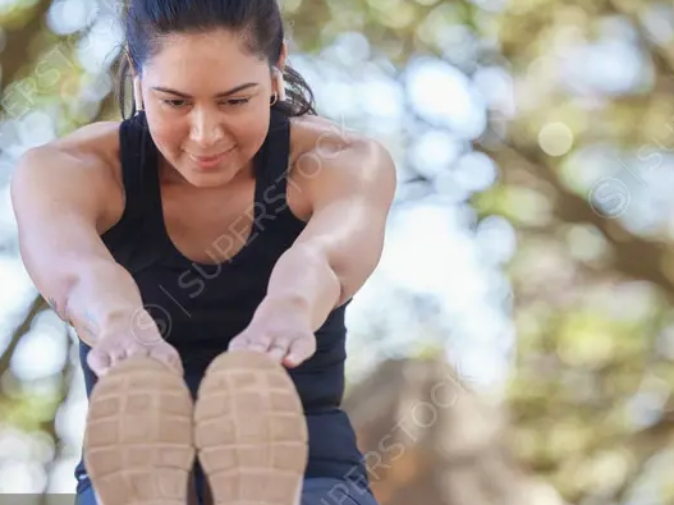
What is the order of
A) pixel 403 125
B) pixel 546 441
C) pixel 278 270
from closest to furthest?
pixel 278 270, pixel 403 125, pixel 546 441

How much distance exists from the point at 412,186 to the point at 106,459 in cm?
1086

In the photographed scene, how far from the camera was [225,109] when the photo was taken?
423 cm

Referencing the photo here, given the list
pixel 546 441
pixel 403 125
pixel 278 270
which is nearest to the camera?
pixel 278 270

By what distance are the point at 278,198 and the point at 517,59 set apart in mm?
11017

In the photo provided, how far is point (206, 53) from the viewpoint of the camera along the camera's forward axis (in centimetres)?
413

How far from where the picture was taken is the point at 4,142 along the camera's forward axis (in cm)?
1398

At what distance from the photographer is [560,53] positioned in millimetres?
15917

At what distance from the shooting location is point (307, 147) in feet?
15.2

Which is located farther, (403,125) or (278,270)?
(403,125)

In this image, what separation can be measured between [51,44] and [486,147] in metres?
2.13

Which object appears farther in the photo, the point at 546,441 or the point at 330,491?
the point at 546,441

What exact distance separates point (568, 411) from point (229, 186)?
1414 centimetres

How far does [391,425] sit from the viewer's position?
13434 mm

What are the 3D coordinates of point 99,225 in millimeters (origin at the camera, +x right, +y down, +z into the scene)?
(-331, -37, 4549)

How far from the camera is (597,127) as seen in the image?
1618cm

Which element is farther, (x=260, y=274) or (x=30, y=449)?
(x=30, y=449)

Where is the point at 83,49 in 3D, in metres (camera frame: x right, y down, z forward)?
(-1.08, -0.86, 13.92)

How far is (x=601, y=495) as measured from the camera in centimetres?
1849

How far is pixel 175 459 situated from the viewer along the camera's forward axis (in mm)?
3684

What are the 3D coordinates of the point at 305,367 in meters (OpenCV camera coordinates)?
(-0.05, 0.16, 4.63)

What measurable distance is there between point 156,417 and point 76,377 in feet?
37.8

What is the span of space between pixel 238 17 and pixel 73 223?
34 centimetres
